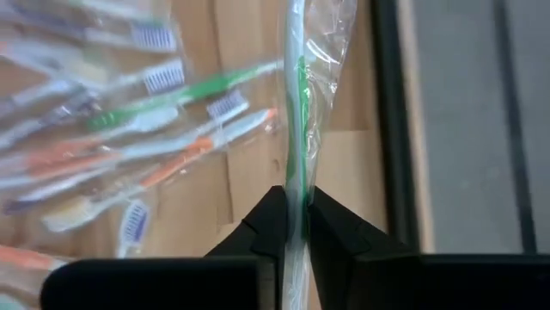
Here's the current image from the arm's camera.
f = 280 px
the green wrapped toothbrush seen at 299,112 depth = 0.109 m
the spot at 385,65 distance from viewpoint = 0.234 m
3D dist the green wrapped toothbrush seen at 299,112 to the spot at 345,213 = 0.045 m
